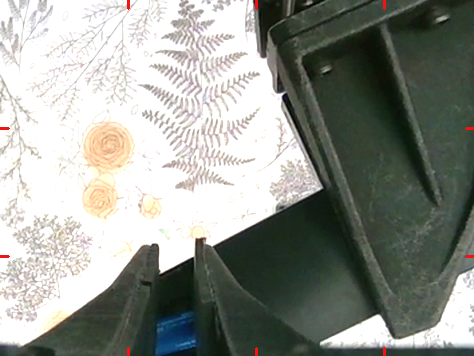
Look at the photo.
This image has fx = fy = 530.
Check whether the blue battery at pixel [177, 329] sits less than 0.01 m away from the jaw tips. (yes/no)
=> no
